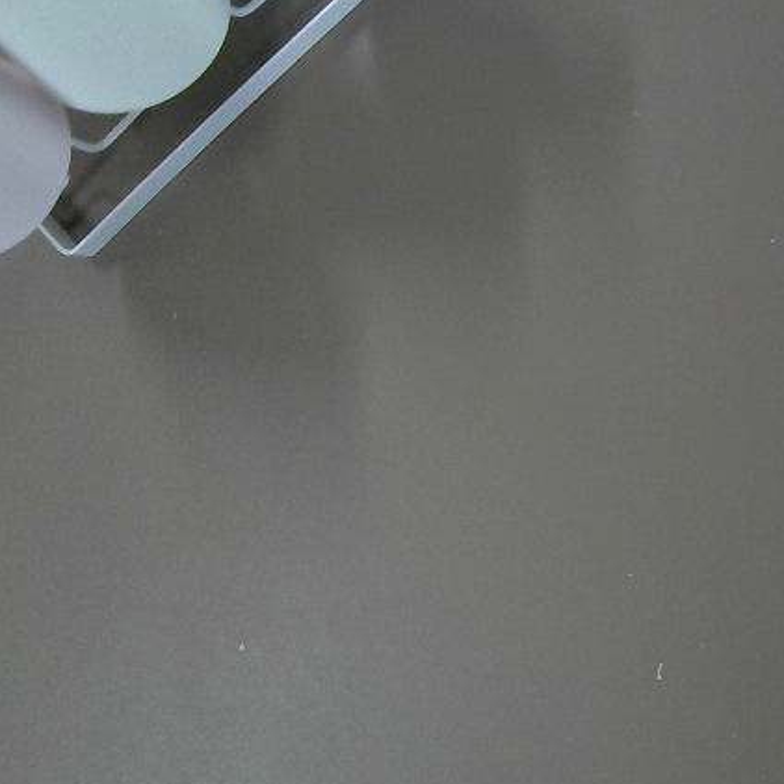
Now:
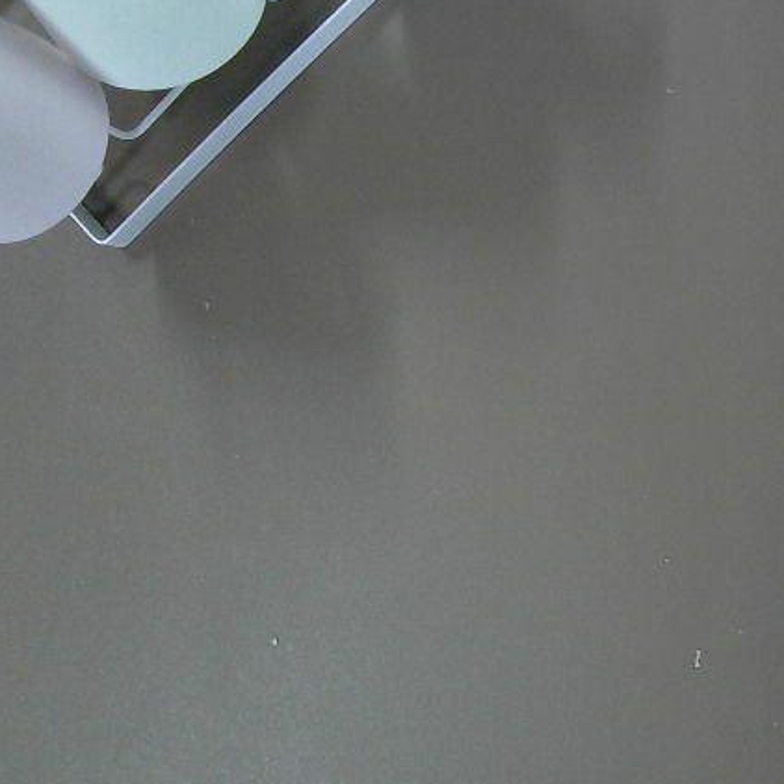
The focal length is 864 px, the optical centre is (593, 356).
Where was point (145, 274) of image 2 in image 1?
[113, 283]
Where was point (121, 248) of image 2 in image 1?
[89, 257]
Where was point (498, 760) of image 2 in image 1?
[460, 765]
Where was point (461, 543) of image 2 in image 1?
[426, 554]
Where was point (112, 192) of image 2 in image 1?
[80, 201]
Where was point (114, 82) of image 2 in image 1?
[74, 105]
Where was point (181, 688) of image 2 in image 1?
[150, 691]
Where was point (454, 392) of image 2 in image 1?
[420, 407]
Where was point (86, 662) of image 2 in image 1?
[56, 664]
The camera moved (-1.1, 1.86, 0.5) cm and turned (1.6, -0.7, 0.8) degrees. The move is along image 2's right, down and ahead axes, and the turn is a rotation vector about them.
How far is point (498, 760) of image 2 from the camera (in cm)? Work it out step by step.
Match in image 1: (460, 765)
Lens distortion: small
Without the rotation = (460, 765) rotated by (-1.6, 0.7, -0.8) degrees = (475, 796)
Shift in y = 796 − 760 = 36 px
Pixels from centre = 796 − 356 = 440 px
Depth = (focal length × move down − pixels from centre × move ahead) / shift = (864 × 1.86 − 440 × 0.5) / 36 = (1607.04 − 220) / 36 = 1387.04 / 36 = 38.5 cm
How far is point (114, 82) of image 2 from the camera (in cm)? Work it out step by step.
Match in image 1: (74, 105)
Lens distortion: small
Without the rotation = (74, 105) rotated by (-1.6, 0.7, -0.8) degrees = (89, 140)
Shift in y = 140 − 82 = 58 px
Pixels from centre = 140 − 356 = -216 px
Depth = (focal length × move down − pixels from centre × move ahead) / shift = (864 × 1.86 − (-216) × 0.5) / 58 = (1607.04 − (-108)) / 58 = 1715.04 / 58 = 29.6 cm
